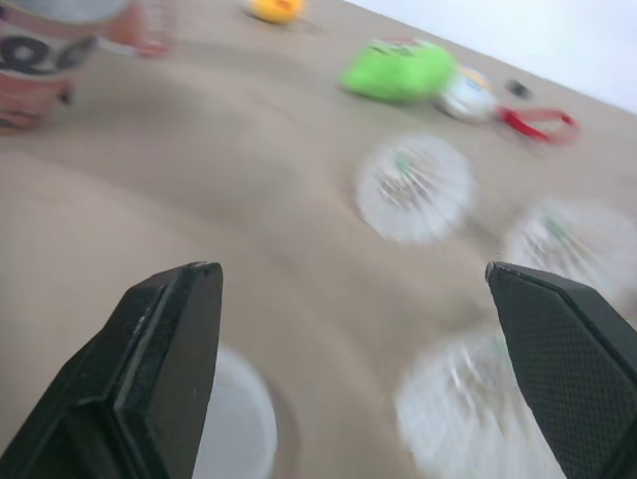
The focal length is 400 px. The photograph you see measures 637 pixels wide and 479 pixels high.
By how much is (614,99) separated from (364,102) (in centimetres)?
40.5

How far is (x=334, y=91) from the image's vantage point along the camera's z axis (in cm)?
40.2

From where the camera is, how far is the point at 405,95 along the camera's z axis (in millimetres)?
379

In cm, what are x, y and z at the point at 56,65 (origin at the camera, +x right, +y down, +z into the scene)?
(-14.5, -9.6, 22.0)

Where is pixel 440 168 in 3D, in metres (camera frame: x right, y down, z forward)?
(0.080, -0.046, 0.265)

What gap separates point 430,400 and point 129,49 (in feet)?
1.257

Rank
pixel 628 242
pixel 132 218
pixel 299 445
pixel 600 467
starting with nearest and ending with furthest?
pixel 600 467
pixel 299 445
pixel 132 218
pixel 628 242

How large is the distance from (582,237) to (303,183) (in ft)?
0.641

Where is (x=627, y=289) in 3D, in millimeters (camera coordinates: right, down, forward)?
(172, 28, 225)

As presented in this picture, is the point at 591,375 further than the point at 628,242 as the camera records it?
No

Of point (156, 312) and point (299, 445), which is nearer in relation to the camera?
point (156, 312)

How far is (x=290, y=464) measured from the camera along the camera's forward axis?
140 mm

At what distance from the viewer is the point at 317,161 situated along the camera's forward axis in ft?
0.961

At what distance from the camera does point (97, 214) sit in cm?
21.6

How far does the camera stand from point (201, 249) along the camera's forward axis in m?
0.210

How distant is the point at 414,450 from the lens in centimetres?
15.3

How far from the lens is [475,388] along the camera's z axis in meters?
0.176

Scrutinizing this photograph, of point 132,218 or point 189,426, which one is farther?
point 132,218

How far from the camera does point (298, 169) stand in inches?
11.08

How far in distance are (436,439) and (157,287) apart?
13.2 cm

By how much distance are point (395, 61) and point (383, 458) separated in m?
0.338

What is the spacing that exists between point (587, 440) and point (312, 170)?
23.6 centimetres

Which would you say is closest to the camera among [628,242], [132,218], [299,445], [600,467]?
[600,467]
